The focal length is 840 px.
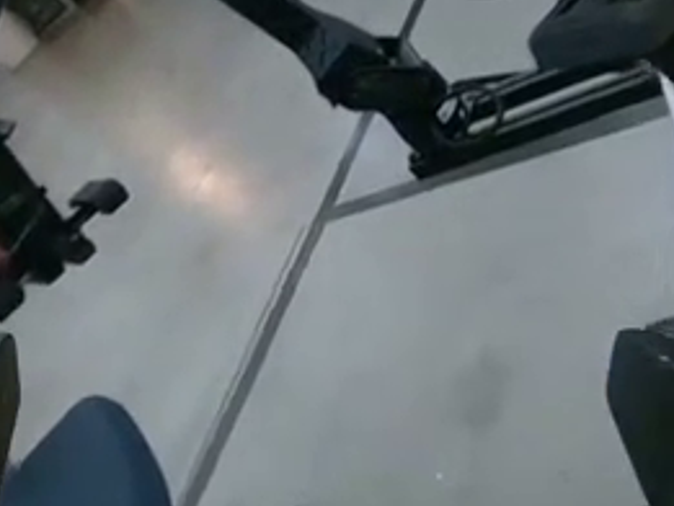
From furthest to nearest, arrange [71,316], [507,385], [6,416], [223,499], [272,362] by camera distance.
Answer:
[71,316], [272,362], [223,499], [507,385], [6,416]

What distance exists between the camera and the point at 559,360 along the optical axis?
1.77 metres

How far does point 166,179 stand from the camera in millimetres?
4016

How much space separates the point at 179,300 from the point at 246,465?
3.388 feet

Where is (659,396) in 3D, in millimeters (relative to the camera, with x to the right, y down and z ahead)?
(36, 16, 101)

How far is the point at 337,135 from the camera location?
313.4cm

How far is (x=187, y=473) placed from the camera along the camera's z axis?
7.580 ft

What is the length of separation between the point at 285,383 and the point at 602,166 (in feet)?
3.24

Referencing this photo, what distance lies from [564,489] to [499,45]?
1633mm

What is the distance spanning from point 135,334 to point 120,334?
0.12m

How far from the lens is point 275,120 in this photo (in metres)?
3.63

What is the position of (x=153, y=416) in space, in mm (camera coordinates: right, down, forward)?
(-592, 523, 2630)

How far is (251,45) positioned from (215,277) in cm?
191.3

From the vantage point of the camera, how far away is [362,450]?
76.54 inches

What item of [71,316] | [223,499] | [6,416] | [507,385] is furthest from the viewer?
[71,316]

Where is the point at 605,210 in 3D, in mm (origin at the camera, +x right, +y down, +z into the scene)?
(600, -99, 1980)

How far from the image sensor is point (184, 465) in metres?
2.34

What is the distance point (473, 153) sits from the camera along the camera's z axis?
775 millimetres

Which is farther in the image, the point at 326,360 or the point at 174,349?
the point at 174,349

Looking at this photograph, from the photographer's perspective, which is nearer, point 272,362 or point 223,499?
point 223,499

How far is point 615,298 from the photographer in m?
1.78

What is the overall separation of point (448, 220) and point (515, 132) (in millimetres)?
1595
